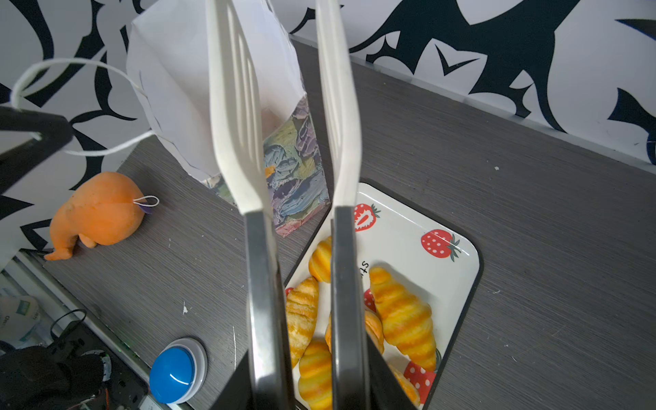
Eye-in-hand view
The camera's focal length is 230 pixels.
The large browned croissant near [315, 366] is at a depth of 13.1 in.
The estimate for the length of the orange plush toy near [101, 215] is 7.7 in.
